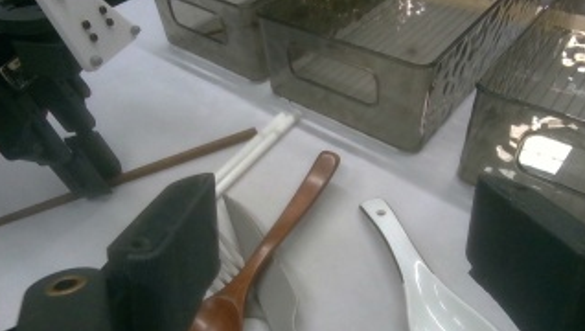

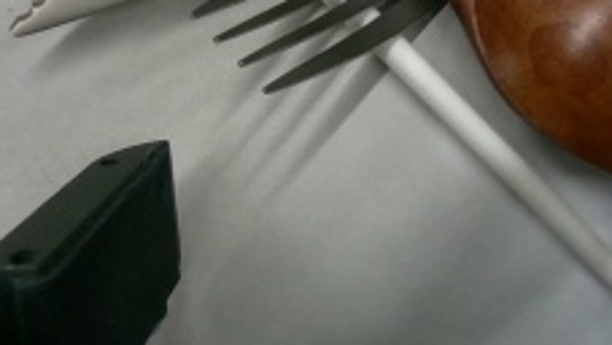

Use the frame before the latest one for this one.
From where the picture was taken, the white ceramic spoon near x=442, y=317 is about 20.0 centimeters away.
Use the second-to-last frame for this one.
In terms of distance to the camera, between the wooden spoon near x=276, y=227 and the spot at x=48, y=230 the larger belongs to the spot at x=48, y=230.
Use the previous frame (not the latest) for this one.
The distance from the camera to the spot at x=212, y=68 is 41.5 centimeters.
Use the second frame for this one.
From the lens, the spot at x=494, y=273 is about 10.9 centimeters away.
